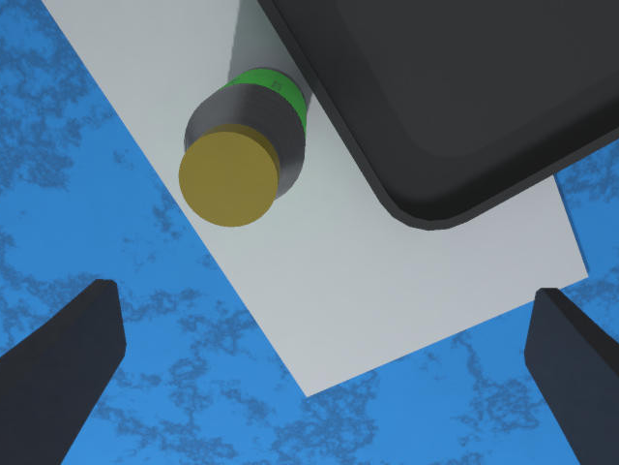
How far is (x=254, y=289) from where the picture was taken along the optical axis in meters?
0.319

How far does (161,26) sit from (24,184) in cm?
12.4

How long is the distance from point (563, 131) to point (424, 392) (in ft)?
0.642

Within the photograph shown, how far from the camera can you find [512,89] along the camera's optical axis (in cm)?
26.8

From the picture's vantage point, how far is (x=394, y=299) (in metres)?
0.322

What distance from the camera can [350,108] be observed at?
272 millimetres

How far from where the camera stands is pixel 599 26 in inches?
10.07

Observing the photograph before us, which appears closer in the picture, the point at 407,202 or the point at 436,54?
the point at 436,54

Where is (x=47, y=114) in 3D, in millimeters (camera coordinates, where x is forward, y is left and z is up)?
(279, 144, 65)

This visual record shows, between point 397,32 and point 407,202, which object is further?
point 407,202

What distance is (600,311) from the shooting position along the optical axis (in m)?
0.327

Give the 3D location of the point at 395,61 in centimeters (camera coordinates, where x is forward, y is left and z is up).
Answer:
(26.3, -4.5, 9.0)

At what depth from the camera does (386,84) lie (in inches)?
10.53

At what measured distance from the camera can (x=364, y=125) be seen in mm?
276

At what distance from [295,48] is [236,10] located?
0.041 meters

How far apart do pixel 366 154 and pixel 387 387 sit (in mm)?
169

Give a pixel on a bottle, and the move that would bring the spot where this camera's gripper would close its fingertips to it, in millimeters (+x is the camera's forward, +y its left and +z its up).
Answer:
(240, 149), offset (47, 23, 42)
